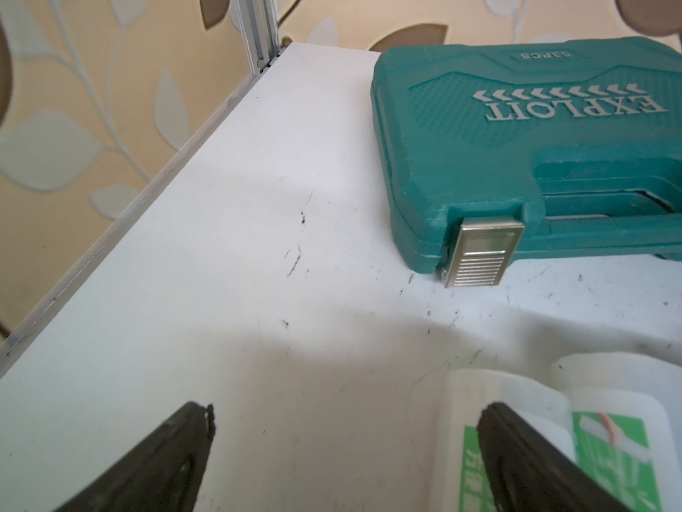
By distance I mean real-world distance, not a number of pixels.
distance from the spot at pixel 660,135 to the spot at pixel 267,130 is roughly 28.4 cm
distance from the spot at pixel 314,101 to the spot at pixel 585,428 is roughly 31.1 cm
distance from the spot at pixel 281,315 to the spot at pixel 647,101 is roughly 27.3 cm
